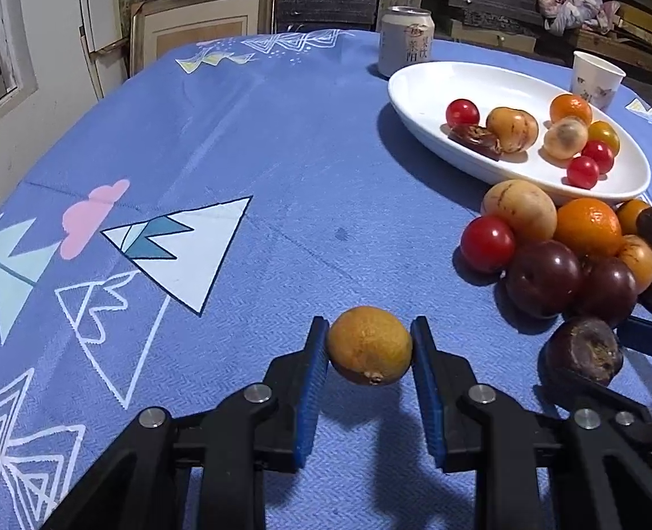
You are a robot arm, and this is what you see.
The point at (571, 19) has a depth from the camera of 0.787 m.
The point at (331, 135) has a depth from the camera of 0.280 m.
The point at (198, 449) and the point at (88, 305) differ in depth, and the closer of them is the point at (198, 449).
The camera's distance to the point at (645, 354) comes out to 0.132 m.
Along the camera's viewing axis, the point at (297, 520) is 0.106 m out.
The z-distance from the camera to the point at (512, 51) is 1.036 m.
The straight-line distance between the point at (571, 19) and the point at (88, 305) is 1.476 m.
